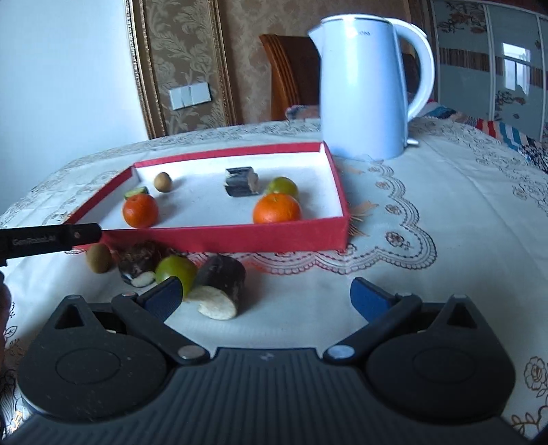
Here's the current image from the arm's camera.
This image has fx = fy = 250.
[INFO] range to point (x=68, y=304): 7 cm.
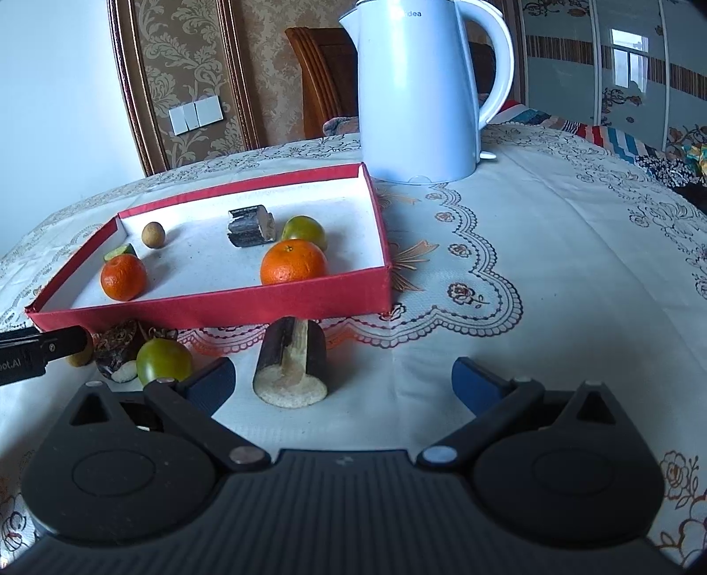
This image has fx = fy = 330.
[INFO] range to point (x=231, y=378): 12 cm.
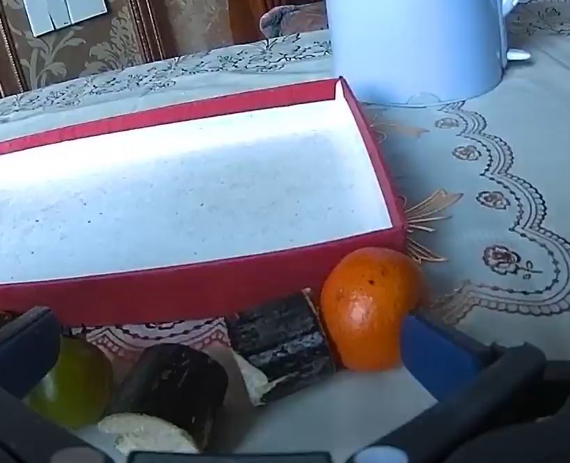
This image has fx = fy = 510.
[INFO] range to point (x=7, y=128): 52 cm.
